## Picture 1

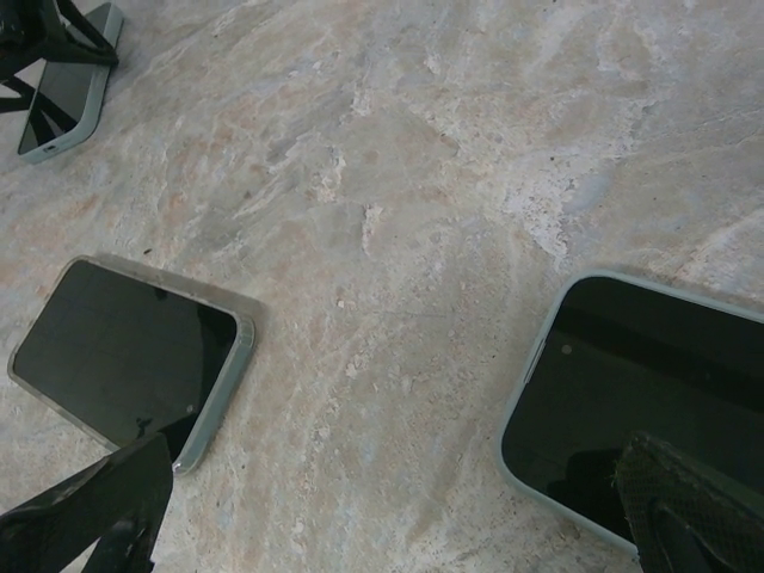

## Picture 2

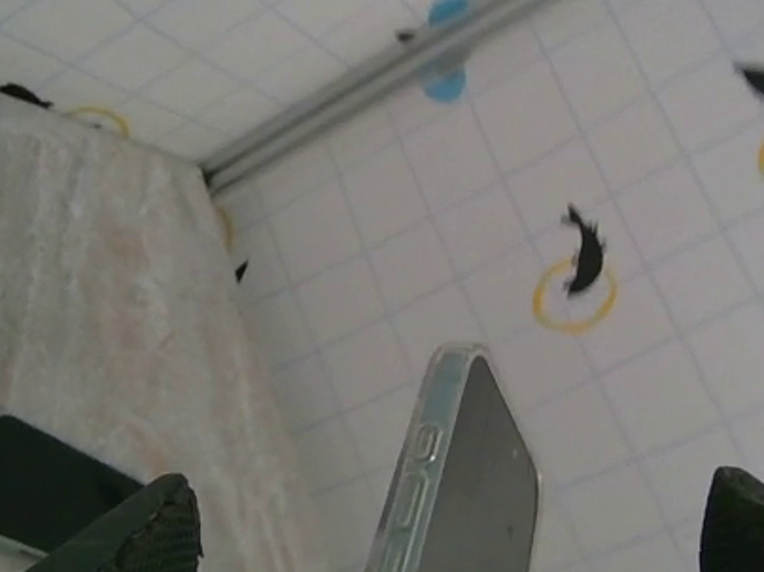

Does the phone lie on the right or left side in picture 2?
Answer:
Left.
